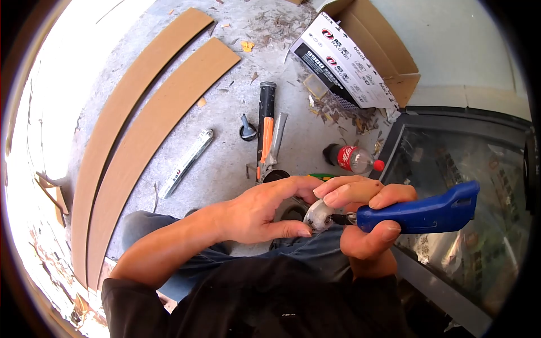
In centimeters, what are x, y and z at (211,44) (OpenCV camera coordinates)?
(-22.1, -45.7, 48.2)

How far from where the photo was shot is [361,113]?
27.83 inches

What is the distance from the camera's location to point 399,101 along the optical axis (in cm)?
42.4

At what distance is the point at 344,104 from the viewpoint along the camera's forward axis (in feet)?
2.236

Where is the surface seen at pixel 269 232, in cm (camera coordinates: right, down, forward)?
(-0.4, 7.7, 20.9)

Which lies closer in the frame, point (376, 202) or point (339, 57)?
point (376, 202)

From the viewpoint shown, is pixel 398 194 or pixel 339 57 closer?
pixel 398 194

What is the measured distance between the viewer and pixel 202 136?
1.795 ft

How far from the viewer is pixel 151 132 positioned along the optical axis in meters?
0.500

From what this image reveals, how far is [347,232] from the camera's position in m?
0.179

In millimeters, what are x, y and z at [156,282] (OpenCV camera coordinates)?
(-197, 190, 200)

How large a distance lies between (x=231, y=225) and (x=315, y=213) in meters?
0.108

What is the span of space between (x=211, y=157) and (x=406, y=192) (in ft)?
1.955

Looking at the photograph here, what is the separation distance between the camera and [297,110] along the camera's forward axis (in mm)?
654

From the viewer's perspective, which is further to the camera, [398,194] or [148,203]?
[148,203]

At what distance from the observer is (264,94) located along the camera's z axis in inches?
22.06

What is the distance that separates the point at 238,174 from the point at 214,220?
0.425m

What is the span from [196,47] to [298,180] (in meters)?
0.643

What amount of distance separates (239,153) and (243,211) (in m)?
0.434

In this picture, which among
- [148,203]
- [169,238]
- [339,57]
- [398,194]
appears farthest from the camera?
[148,203]

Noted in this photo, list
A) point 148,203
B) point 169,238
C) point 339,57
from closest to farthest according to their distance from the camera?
1. point 169,238
2. point 339,57
3. point 148,203

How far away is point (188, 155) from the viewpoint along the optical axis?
547mm

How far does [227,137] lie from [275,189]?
448 mm
